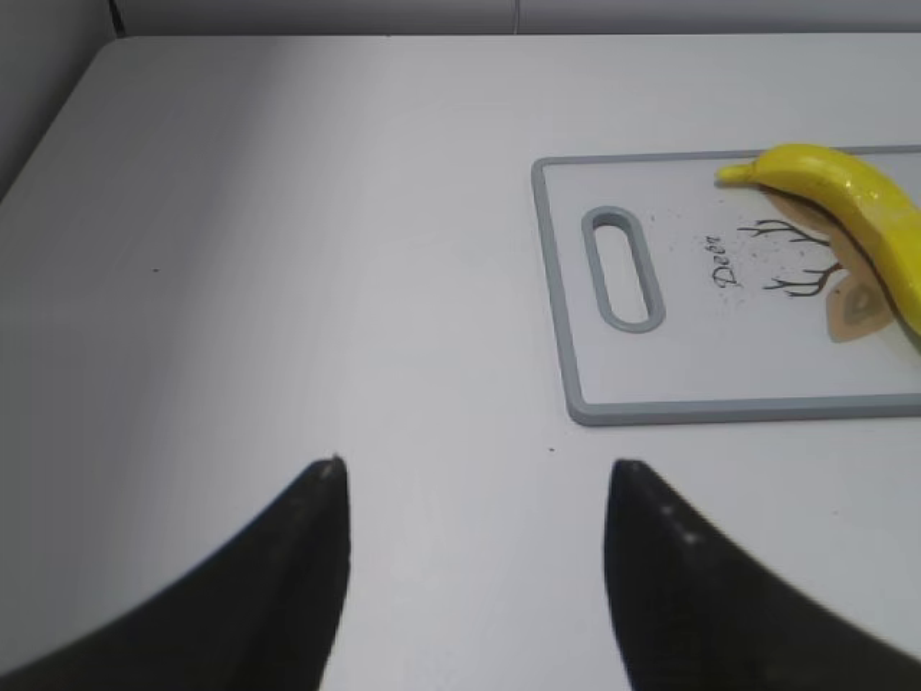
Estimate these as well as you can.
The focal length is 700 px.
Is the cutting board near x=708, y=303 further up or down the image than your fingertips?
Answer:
up
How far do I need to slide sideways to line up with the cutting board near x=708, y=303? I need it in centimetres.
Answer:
14.8 cm to the right
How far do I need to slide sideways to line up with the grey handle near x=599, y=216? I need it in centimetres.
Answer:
9.0 cm to the right
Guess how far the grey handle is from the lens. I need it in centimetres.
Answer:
49.2 cm
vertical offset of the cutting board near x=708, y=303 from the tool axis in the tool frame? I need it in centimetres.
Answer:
6.9 cm down
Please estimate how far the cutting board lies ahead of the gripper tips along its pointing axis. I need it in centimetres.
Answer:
31.6 cm
